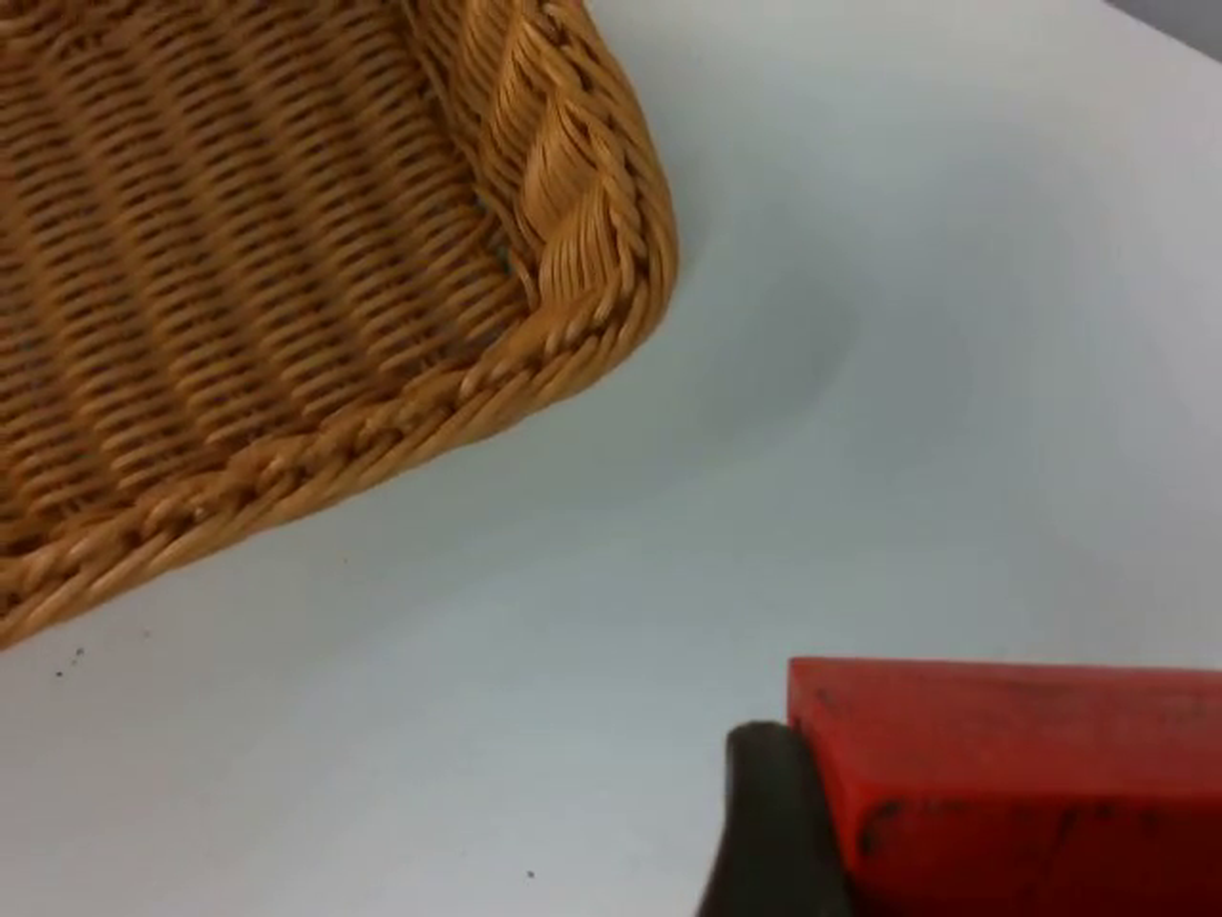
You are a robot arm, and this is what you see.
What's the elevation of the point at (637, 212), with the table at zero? 0.065 meters
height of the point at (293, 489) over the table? 0.063 meters
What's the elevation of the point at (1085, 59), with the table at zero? 0.000 meters
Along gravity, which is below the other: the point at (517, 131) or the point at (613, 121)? The point at (517, 131)
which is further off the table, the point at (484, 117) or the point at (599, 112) The point at (599, 112)
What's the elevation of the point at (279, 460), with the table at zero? 0.066 meters
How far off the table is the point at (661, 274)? 0.063 meters
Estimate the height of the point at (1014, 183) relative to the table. 0.000 meters
